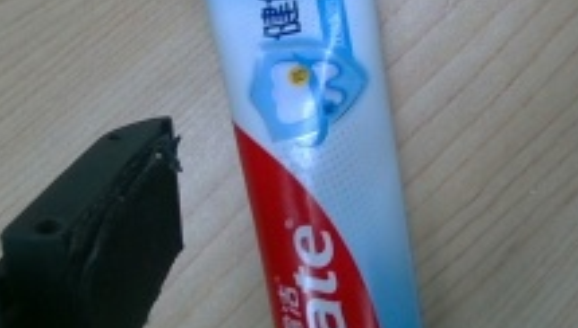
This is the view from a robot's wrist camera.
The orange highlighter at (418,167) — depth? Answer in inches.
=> I can't tell, because I don't see any orange highlighter.
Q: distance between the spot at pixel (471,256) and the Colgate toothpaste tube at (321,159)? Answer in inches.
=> 2.3 in
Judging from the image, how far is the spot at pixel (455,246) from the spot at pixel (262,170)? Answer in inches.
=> 2.5 in
